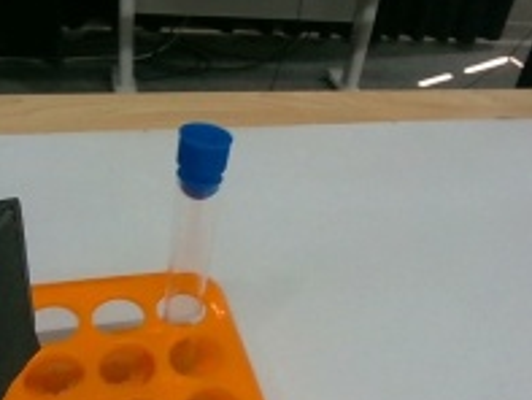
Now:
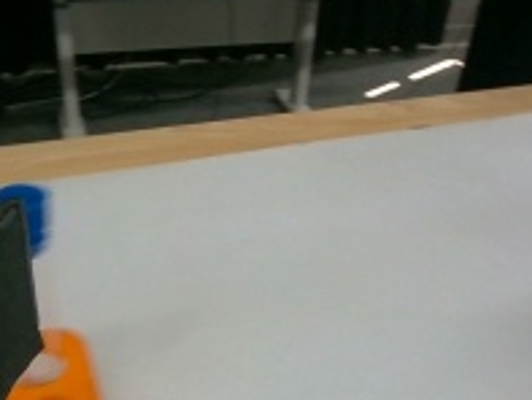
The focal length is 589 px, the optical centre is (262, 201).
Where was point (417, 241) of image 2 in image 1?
[514, 231]
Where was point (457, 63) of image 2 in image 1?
[512, 61]
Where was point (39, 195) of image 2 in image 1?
[221, 137]
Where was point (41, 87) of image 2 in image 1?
[96, 44]
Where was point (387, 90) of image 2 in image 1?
[440, 81]
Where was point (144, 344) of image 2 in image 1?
[253, 300]
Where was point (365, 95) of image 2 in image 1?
[418, 84]
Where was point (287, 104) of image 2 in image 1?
[339, 84]
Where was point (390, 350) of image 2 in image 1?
[493, 333]
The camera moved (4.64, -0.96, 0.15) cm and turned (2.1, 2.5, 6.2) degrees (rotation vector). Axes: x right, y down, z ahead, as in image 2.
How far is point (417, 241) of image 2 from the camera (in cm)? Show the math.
In image 1: (514, 231)
Lens distortion: small
Corrected for the turn = (514, 231) rotated by (-2.1, -2.5, -6.2) degrees = (487, 226)
Parallax in x = 487 - 417 = 70 px
Pixels from centre = 487 - 262 = 225 px
Depth = (focal length * move right - pixels from centre * move ahead) / parallax = (589 * 4.64 - 225 * 0.15) / 70 = (2732.96 - 33.75) / 70 = 2699.21 / 70 = 38.6 cm
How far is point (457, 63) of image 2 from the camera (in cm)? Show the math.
In image 1: (512, 61)
Lens distortion: small
Corrected for the turn = (512, 61) rotated by (-2.1, -2.5, -6.2) degrees = (465, 62)
Parallax in x = 465 - 457 = 8 px, too small to triangulate
Depth by eye ~ 261.8 cm
